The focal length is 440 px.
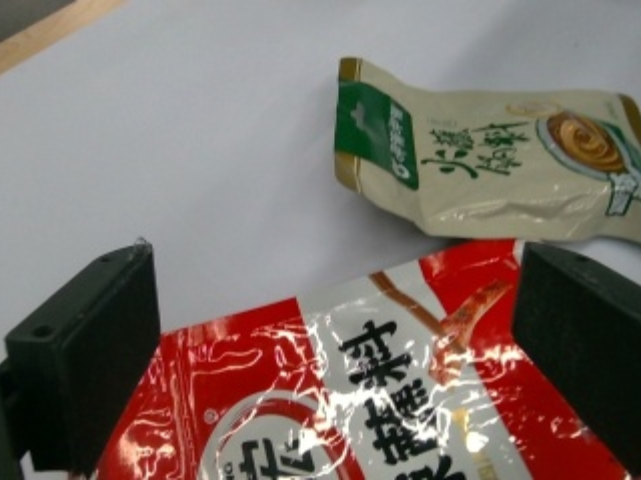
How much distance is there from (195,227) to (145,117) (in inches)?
4.13

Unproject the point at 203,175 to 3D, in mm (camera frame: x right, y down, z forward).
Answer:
(-70, -39, 254)

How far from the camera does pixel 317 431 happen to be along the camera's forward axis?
0.558 feet

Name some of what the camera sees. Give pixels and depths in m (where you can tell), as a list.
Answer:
- green band (375, 137)
- red sauce packet (385, 391): 0.177 m

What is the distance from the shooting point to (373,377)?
18.1 centimetres

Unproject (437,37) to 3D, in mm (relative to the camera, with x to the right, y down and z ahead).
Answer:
(84, -146, 317)

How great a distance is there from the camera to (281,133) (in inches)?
10.67

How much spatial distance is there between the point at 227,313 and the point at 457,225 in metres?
0.12

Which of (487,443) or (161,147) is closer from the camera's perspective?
(487,443)

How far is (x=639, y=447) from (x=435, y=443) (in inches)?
4.04

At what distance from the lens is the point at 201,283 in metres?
0.21

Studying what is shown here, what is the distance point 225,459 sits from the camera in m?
0.16

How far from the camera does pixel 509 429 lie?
0.525ft

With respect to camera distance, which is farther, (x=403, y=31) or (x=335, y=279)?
(x=403, y=31)

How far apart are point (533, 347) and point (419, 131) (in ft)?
0.59

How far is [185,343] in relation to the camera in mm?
186

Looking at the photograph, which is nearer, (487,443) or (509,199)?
(487,443)

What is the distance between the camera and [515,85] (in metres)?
0.29
